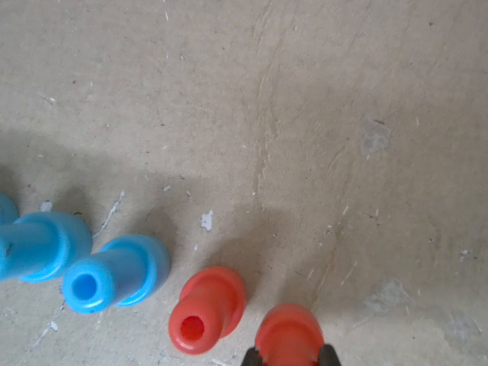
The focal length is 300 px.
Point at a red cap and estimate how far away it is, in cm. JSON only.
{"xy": [206, 315], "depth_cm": 9.6}
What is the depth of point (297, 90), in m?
0.141
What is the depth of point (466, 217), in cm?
14.1
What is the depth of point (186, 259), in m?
0.134
